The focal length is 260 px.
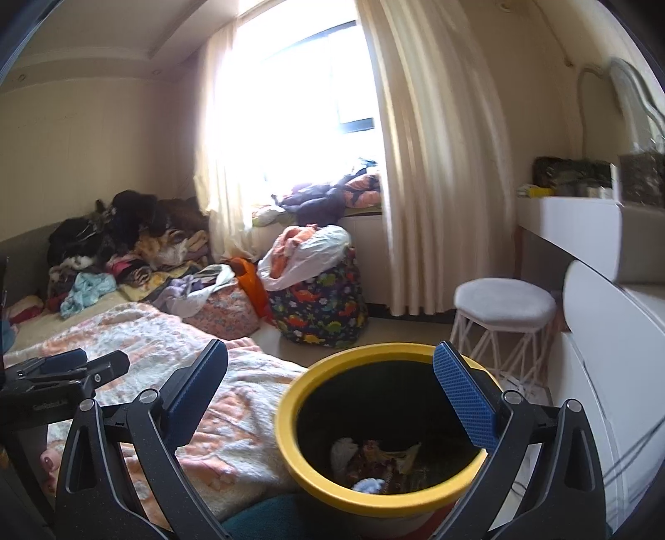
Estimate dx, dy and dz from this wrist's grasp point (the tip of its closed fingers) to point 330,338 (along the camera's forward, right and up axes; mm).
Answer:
(1156, -3, -301)

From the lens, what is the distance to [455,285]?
48.73 inches

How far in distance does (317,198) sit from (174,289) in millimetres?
1043

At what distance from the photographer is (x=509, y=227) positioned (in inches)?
39.22

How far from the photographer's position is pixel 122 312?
0.63 m

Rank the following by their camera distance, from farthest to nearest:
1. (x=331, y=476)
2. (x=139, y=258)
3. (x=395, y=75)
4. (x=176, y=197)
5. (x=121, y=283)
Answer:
(x=176, y=197) > (x=139, y=258) > (x=121, y=283) > (x=395, y=75) > (x=331, y=476)

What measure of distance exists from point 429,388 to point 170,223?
1933 millimetres

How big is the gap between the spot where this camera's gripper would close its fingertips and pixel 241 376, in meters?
0.30

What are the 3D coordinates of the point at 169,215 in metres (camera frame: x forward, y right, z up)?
(1.629, -1.227, 0.433)

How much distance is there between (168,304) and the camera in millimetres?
1315

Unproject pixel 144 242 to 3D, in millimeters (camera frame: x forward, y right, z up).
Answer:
(1427, -1300, 211)

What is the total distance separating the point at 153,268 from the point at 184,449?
1.74m

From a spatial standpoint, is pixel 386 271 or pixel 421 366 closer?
pixel 421 366

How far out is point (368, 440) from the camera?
38.8 cm

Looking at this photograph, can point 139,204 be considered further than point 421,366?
Yes

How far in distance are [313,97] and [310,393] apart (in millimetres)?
2529

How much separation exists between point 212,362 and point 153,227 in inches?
72.47

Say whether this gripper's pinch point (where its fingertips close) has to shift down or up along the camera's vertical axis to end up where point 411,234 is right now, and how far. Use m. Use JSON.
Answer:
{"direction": "up", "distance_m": 0.221}

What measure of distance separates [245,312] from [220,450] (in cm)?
139.8

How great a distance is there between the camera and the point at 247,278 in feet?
5.43

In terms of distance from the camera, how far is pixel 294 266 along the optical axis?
119.3 centimetres

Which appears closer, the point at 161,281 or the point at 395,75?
the point at 395,75

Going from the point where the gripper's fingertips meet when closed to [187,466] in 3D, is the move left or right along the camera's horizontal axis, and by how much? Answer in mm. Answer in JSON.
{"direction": "left", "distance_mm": 159}

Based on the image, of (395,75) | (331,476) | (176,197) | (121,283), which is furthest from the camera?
(176,197)

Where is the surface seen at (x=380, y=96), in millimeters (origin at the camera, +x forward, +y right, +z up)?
(1046, 252, 891)

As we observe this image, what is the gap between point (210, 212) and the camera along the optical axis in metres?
1.90

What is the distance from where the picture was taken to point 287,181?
7.264 feet
